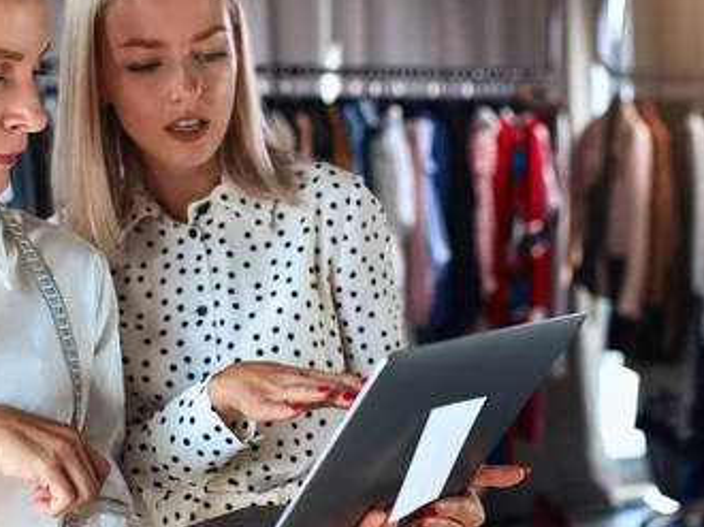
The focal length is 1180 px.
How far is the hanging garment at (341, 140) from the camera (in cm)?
378.3
